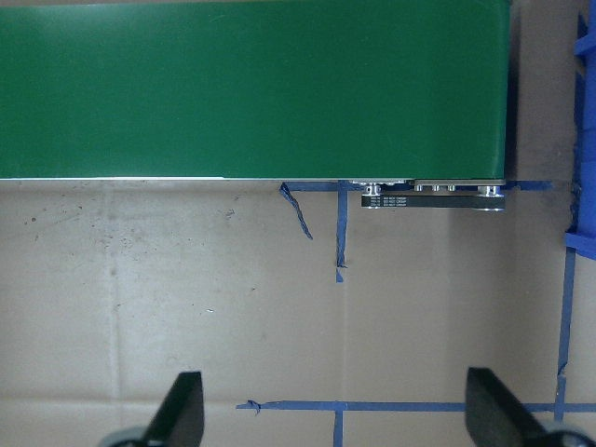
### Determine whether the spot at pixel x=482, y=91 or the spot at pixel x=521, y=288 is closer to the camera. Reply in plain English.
the spot at pixel x=482, y=91

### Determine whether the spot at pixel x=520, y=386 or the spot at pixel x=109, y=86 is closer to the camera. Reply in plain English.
the spot at pixel x=109, y=86

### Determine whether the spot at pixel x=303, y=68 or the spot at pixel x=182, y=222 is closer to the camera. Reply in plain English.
the spot at pixel x=303, y=68

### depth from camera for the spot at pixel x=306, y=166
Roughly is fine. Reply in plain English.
Around 381 millimetres.

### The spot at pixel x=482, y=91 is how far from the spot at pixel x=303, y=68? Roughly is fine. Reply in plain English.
Best guess: 156 millimetres.

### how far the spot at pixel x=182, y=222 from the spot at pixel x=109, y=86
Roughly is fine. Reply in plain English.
Close to 150 millimetres.

